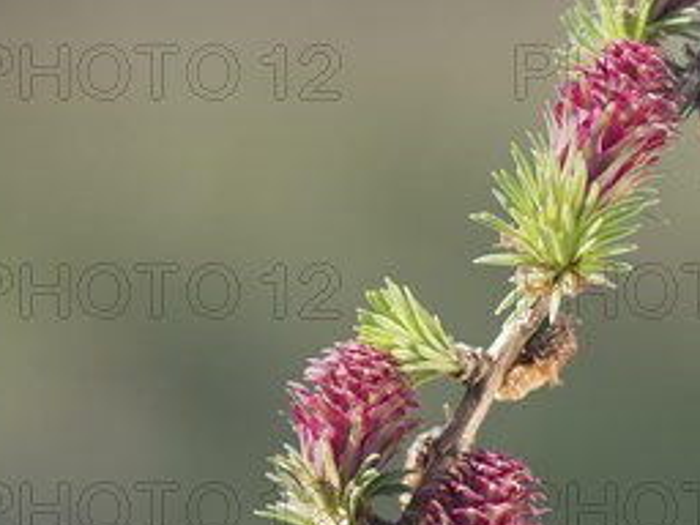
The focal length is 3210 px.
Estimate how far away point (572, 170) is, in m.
0.263
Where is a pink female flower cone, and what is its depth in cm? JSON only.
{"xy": [619, 116], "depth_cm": 26.2}
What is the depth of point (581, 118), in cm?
26.3
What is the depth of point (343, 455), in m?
0.263
